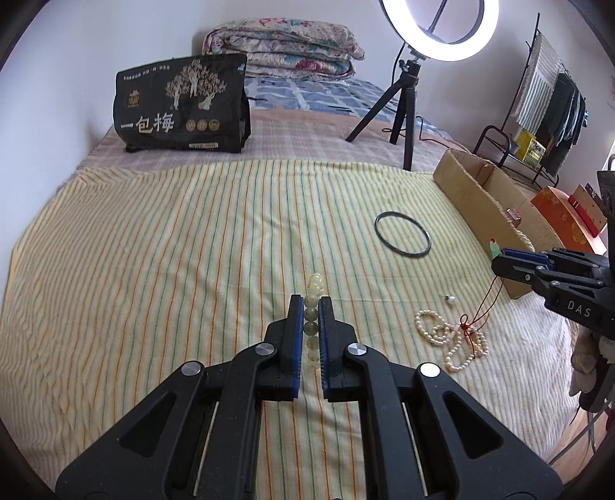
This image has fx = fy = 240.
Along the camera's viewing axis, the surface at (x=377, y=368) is 2.4 in out.
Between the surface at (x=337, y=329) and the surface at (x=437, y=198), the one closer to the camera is the surface at (x=337, y=329).
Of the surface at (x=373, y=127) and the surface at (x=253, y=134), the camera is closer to the surface at (x=253, y=134).
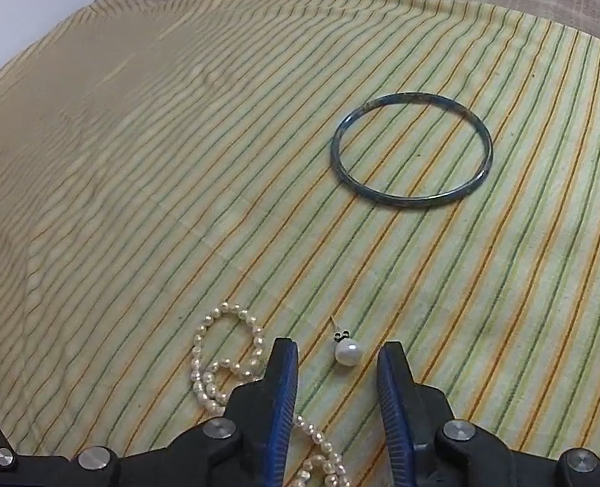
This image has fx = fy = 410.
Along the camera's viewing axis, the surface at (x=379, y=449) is 4.3 in out.
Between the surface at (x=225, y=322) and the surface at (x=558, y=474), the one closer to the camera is the surface at (x=558, y=474).
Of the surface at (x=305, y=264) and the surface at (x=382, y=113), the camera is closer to the surface at (x=305, y=264).
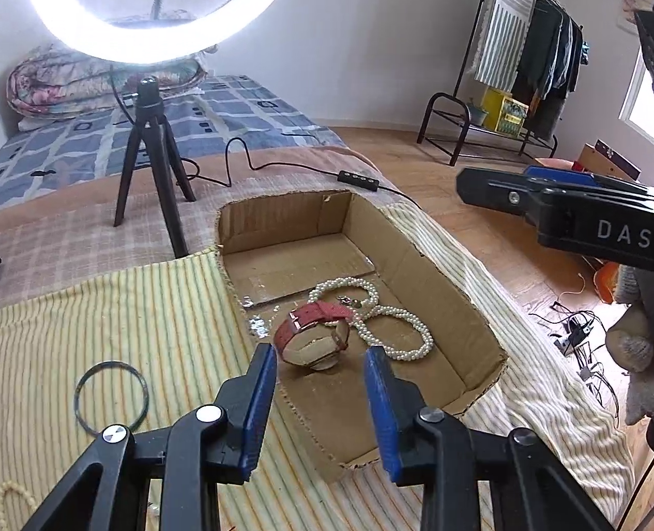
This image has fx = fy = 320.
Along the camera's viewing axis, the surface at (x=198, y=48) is 9.3 in out.
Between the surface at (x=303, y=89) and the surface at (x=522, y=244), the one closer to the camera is the surface at (x=522, y=244).
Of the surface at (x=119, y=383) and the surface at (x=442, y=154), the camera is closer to the surface at (x=119, y=383).
